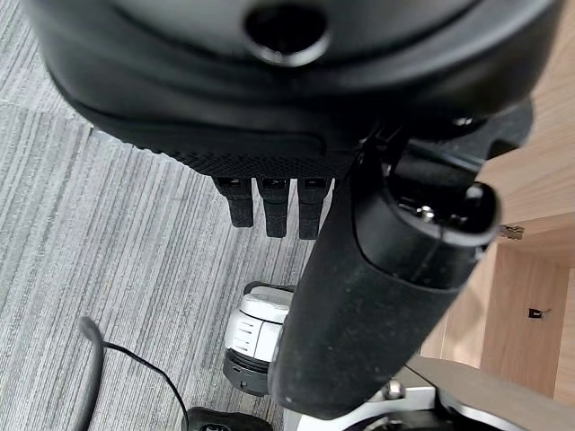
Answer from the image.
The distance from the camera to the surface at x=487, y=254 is 62.0 centimetres.
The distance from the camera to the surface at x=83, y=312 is 51.0 centimetres.
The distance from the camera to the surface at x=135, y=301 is 53.1 centimetres.
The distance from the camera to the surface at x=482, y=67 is 4.3 centimetres.
